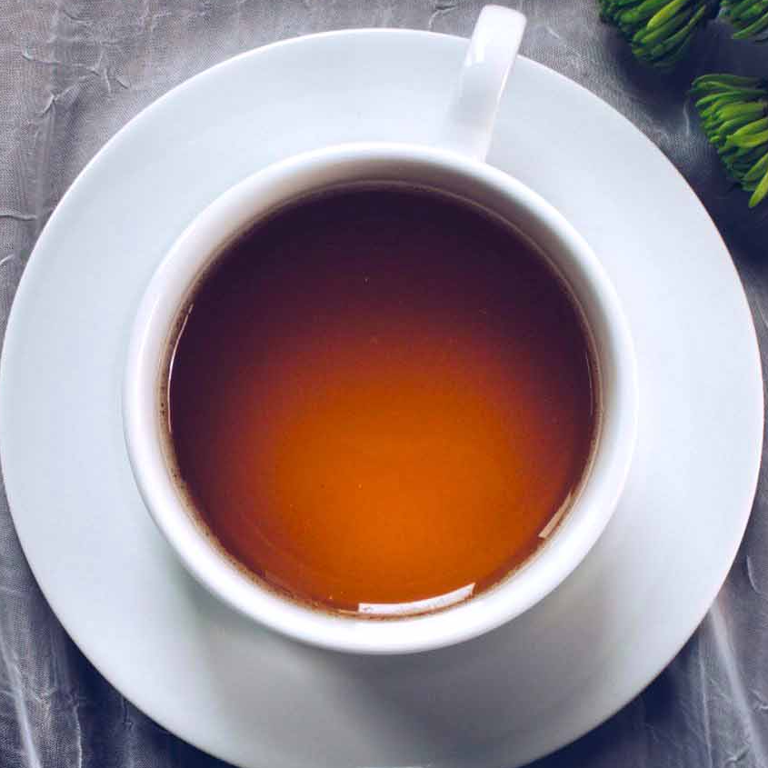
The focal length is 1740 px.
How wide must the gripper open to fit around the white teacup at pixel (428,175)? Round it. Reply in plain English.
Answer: Close to 0.09 metres.
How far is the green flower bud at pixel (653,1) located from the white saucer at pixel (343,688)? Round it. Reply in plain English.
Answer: About 0.14 metres.
